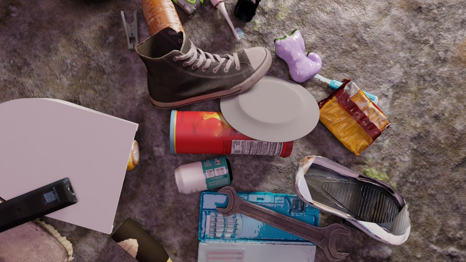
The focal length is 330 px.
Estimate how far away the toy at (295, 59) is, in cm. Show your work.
Edge pixels: (286, 35), (312, 77)
True size parallel to the image plane ≈ 9.7 cm
Apparent size = √((312 - 286)² + (77 - 35)²) = 49 px
Distance = focal length × true size / apparent size = 330 × 9.7 / 49 = 65.3 cm
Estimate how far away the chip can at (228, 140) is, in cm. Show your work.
Edge pixels: (169, 137), (293, 141)
True size parallel to the image plane ≈ 22.6 cm
Apparent size = √((293 - 169)² + (141 - 137)²) = 124 px
Distance = focal length × true size / apparent size = 330 × 22.6 / 124 = 60.1 cm
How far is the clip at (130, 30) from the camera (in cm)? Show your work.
Edge pixels: (123, 11), (128, 48)
True size parallel to the image plane ≈ 7.0 cm
Apparent size = √((128 - 123)² + (48 - 11)²) = 37 px
Distance = focal length × true size / apparent size = 330 × 7.0 / 37 = 62.4 cm
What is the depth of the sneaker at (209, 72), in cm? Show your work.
Edge pixels: (147, 77), (270, 51)
True size parallel to the image plane ≈ 21.9 cm
Apparent size = √((270 - 147)² + (77 - 51)²) = 126 px
Distance = focal length × true size / apparent size = 330 × 21.9 / 126 = 57.4 cm
